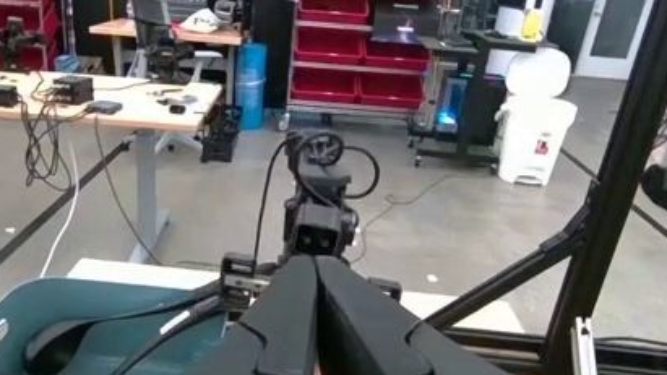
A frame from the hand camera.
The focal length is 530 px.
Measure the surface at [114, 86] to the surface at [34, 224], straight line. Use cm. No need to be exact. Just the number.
97
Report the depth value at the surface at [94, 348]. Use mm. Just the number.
662
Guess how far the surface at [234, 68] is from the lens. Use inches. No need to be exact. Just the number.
172
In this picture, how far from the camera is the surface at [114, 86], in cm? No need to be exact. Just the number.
234
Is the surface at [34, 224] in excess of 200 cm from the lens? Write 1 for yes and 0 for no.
1
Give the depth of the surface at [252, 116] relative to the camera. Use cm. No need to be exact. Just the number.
454
